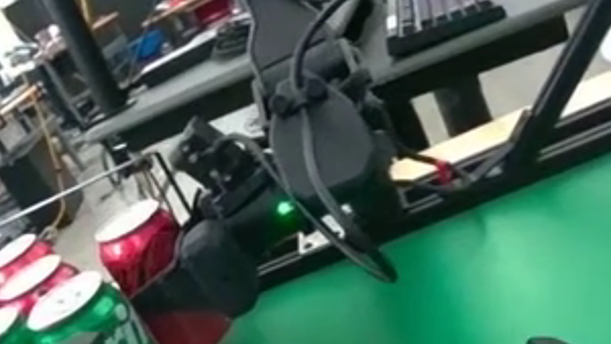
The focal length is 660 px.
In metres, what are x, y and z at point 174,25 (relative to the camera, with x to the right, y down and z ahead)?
(-1.079, -1.177, 5.456)

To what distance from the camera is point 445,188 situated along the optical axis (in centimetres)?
64.6

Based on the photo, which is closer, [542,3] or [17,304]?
[17,304]

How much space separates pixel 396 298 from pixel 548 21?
500 millimetres

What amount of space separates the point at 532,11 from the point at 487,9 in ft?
0.179

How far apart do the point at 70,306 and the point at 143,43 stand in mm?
5247

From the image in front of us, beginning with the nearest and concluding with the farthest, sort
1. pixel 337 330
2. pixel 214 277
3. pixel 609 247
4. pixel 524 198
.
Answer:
pixel 214 277
pixel 609 247
pixel 337 330
pixel 524 198

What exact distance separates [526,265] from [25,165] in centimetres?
419.2

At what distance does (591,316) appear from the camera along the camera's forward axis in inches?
17.38

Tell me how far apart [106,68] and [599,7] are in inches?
31.02

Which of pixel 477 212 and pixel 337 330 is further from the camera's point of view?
pixel 477 212

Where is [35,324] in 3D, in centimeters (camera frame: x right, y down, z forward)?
(-16.7, 9.4, 38.9)

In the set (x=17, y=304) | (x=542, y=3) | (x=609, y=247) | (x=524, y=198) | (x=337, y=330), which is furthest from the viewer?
(x=542, y=3)

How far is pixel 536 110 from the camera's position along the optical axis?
0.615 m

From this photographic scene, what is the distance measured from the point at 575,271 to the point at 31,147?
14.117ft

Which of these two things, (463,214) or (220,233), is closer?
(220,233)

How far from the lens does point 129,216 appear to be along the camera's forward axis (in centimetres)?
48.6

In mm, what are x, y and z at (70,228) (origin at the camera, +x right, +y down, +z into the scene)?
(-1533, 370, 4175)

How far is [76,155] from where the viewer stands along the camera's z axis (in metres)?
4.794

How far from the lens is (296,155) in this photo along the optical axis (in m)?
0.398

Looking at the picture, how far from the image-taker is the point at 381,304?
0.556 metres

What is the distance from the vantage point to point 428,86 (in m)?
0.928

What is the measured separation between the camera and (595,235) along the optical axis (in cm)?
52.0
